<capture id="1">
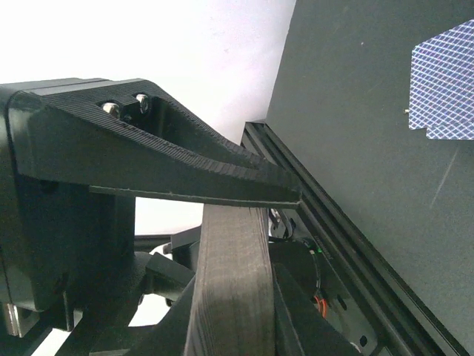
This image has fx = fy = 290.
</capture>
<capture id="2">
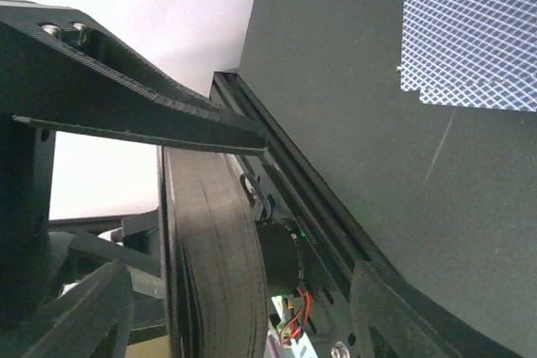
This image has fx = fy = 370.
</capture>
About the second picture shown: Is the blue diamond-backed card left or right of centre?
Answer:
right
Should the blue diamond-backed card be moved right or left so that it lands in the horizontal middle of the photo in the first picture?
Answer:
left
